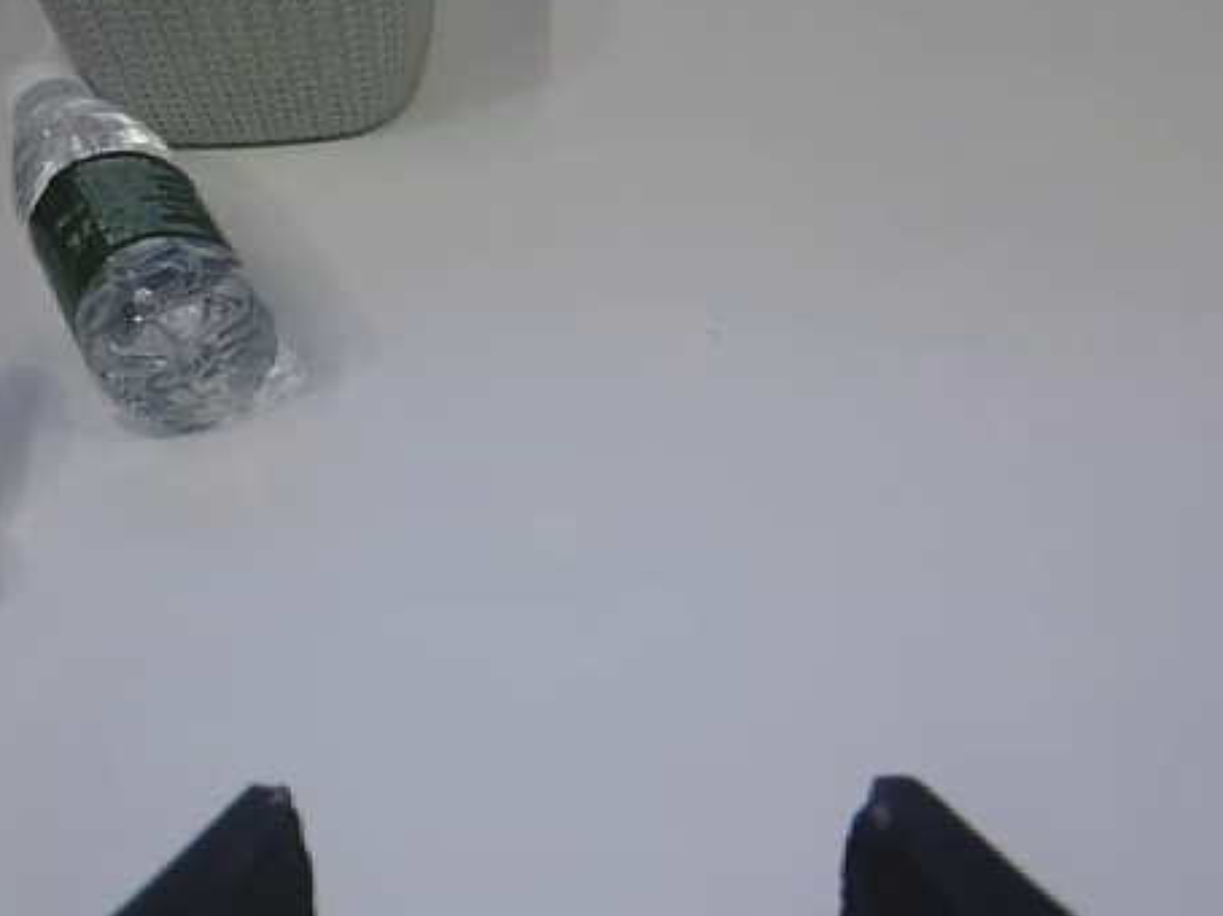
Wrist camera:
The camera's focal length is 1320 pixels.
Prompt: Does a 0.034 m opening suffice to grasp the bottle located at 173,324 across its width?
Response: No.

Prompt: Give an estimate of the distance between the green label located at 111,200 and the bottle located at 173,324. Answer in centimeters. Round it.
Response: I get 5 cm.

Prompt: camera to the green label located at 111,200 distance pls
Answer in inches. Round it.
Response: Roughly 17 in.

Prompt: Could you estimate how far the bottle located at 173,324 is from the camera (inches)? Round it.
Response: 16 in or so.

